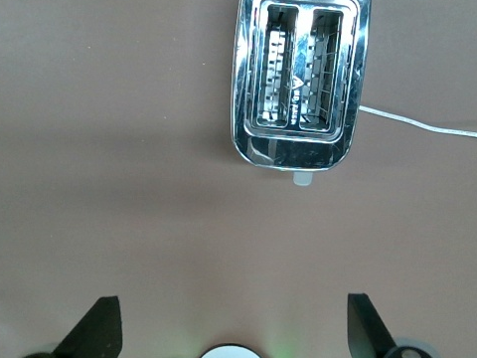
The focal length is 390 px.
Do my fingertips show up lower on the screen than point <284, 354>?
No.

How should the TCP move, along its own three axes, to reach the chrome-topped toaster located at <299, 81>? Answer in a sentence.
Relative to the gripper's fingertips, the chrome-topped toaster located at <299, 81> is positioned 6.1 centimetres to the right, 12.0 centimetres up and 30.7 centimetres forward.

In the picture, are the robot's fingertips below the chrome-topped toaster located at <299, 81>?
Yes.

